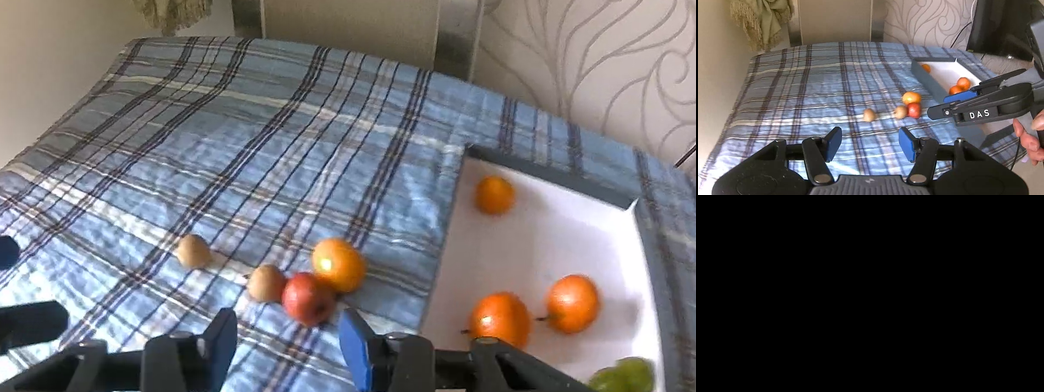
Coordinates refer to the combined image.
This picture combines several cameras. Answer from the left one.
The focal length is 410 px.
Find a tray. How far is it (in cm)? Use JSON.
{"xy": [446, 276], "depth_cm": 26.6}
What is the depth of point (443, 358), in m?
0.085
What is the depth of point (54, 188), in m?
0.365
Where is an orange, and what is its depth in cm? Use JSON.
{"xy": [337, 266], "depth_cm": 25.3}
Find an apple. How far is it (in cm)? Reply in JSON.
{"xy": [307, 298], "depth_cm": 23.7}
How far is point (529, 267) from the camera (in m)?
0.267
